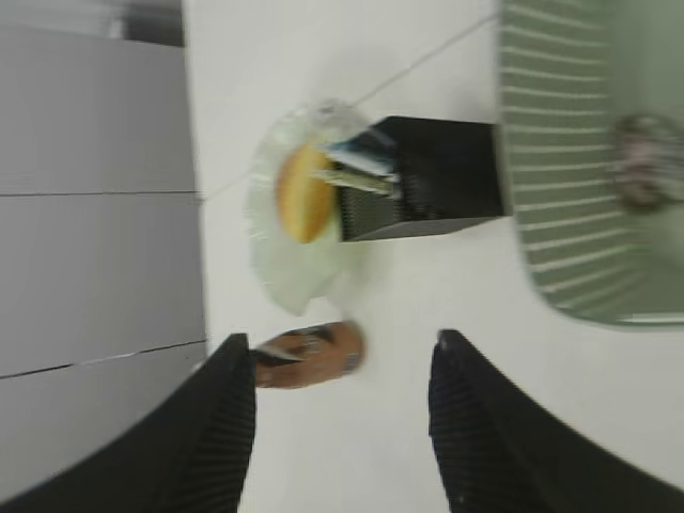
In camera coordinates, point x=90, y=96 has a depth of 52.1 in.
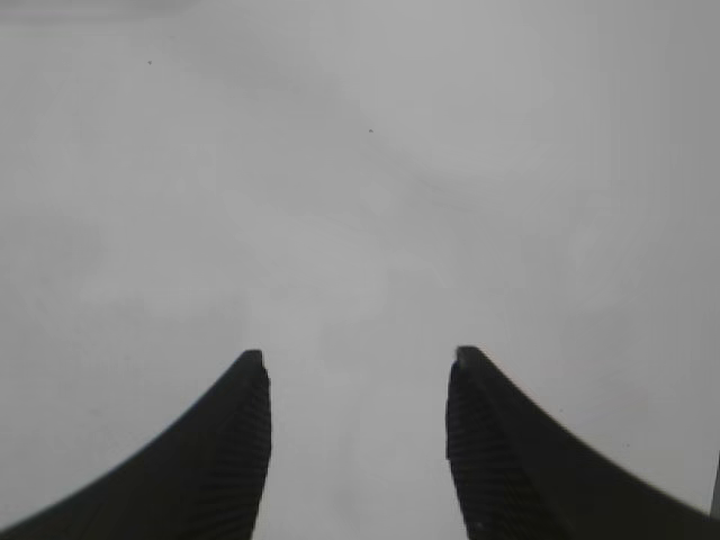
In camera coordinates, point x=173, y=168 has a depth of 9.8 in.
